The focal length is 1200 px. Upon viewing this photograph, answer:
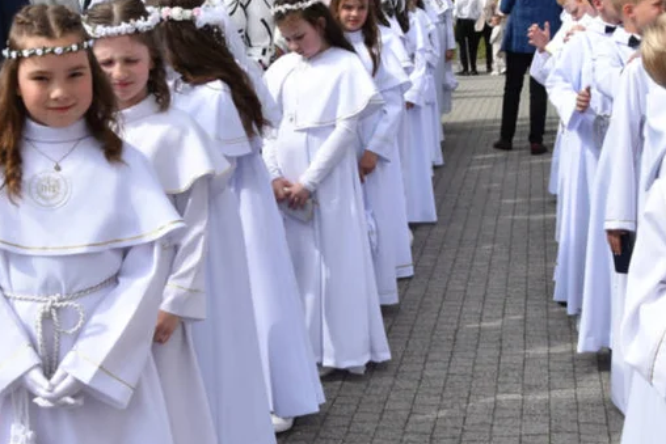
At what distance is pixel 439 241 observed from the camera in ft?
32.8

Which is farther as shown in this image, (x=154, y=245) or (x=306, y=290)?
(x=306, y=290)

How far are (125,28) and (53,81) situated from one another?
0.86m

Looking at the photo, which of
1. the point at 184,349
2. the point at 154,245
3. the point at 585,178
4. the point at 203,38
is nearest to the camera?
the point at 154,245

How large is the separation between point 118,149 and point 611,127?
2.66 meters

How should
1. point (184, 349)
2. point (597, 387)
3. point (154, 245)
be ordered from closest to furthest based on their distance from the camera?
point (154, 245) → point (184, 349) → point (597, 387)

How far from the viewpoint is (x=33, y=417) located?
346cm

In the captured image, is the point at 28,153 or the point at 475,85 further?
the point at 475,85

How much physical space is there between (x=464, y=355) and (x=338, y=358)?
814 mm

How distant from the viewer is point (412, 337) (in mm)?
7263

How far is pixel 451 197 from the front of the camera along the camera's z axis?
11885mm

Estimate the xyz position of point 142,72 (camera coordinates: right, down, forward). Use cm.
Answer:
(-70, -55, 440)

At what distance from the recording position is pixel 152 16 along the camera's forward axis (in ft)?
14.6

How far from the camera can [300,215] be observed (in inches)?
253

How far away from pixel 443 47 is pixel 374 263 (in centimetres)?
962

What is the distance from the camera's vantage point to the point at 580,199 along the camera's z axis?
7.40 m

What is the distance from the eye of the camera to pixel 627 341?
3188mm

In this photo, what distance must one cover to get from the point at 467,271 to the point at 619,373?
332 centimetres

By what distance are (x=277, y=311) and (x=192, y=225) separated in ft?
5.05

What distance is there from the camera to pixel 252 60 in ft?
18.6

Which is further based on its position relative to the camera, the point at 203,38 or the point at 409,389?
the point at 409,389

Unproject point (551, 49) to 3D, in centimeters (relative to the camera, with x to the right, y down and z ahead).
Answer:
(148, -117, 814)

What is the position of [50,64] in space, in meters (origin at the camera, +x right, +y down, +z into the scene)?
(-0.83, -0.46, 3.51)
